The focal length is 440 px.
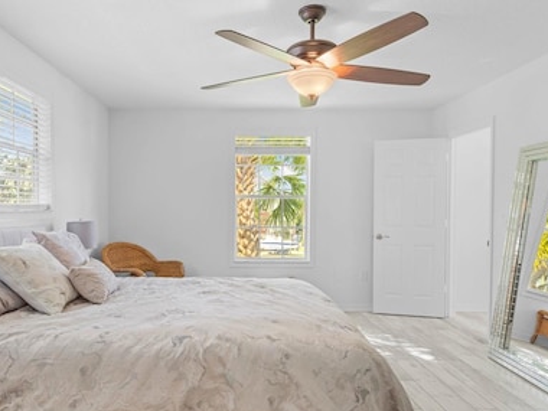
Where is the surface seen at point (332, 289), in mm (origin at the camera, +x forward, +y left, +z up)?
(5712, -723, -1072)

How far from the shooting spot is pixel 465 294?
5.90 meters

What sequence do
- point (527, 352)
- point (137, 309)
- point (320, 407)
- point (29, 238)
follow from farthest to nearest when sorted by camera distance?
1. point (527, 352)
2. point (29, 238)
3. point (137, 309)
4. point (320, 407)

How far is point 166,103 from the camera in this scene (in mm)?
5218

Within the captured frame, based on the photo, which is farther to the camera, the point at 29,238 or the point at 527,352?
the point at 527,352

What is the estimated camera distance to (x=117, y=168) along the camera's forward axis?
18.1 ft

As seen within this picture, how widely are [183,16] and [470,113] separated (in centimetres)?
345

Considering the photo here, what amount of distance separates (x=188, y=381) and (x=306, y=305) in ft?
3.06

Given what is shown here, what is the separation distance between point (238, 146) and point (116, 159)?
1.57 meters

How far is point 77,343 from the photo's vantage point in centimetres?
179

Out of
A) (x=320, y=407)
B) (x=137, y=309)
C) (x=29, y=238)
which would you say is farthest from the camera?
(x=29, y=238)

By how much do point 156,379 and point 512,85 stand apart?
4.13 m

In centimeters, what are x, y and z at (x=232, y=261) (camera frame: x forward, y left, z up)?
(559, 53, -72)

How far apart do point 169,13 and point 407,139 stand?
3.74 meters

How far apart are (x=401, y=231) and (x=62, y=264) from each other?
4092 mm

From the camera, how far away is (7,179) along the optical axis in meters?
3.08

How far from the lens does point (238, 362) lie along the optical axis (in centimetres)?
180

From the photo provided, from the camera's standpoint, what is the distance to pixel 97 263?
2903 mm

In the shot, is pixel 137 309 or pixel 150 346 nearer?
pixel 150 346

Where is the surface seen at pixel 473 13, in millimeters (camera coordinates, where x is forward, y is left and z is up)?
(3069, -1265, 1224)

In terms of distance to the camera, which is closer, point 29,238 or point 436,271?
point 29,238

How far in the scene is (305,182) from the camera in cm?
579

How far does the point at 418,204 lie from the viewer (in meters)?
5.55
